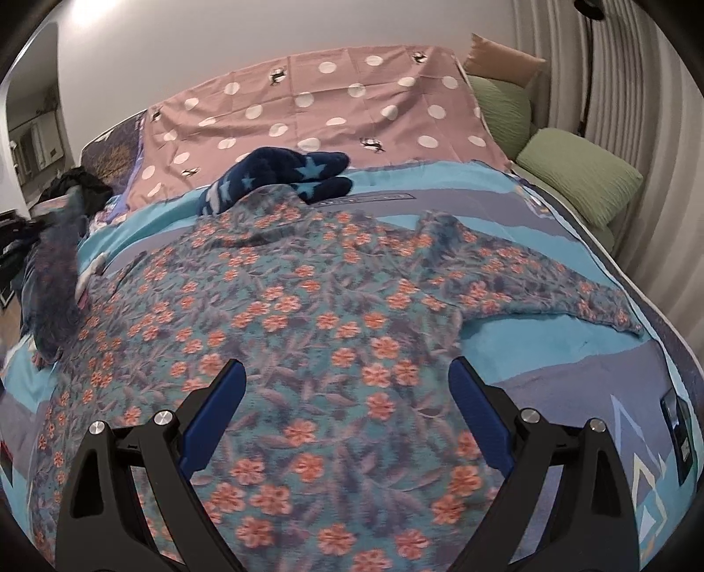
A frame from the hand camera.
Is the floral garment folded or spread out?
The floral garment is spread out.

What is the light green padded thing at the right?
A pillow or cushion

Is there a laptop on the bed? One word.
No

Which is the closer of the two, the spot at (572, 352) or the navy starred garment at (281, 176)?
The spot at (572, 352).

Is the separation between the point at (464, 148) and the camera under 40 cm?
No

